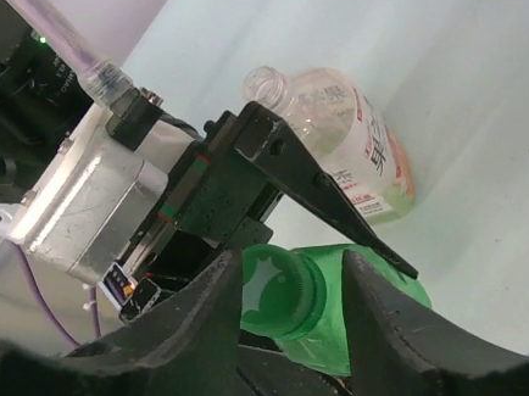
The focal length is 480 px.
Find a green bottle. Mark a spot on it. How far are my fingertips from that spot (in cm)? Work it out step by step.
Where the fingertips would meet: pixel (290, 260), depth ≈ 14.9 cm
Green bottle: pixel (293, 288), depth ≈ 15.7 cm
Forward = object depth - fingertip depth = 15.7 - 14.9 = 0.8 cm
Right of the fingertips ≈ 0.1 cm
Down from the fingertips ≈ 1.0 cm
Straight-line distance = sqrt(forward^2 + right^2 + down^2) = sqrt(0.8^2 + 0.1^2 + 1.0^2) = 1.3 cm
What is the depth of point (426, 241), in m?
0.45
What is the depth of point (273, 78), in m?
0.29
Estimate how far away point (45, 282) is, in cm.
68.0
